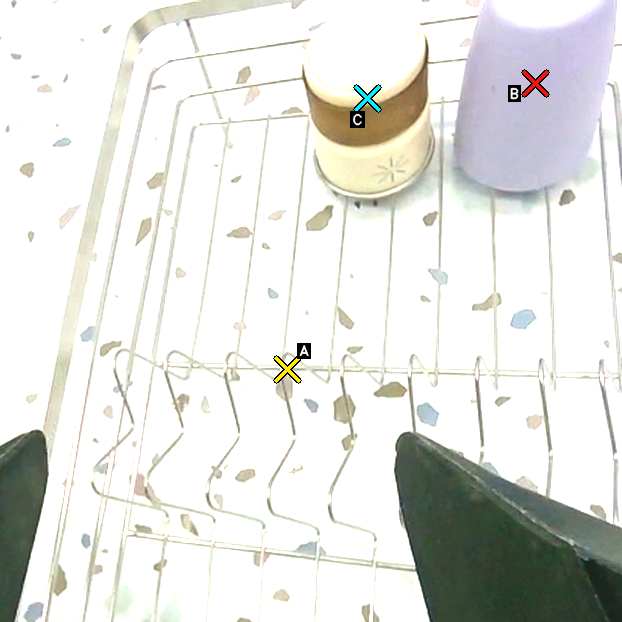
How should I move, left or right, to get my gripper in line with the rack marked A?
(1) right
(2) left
(1) right
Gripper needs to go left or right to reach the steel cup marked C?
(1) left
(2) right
(2) right
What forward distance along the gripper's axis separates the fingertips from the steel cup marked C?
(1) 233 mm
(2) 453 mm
(1) 233 mm
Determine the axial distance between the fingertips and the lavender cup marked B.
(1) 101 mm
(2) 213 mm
(2) 213 mm
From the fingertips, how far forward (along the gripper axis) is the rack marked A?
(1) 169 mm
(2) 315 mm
(1) 169 mm
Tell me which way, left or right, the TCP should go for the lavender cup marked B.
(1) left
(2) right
(2) right
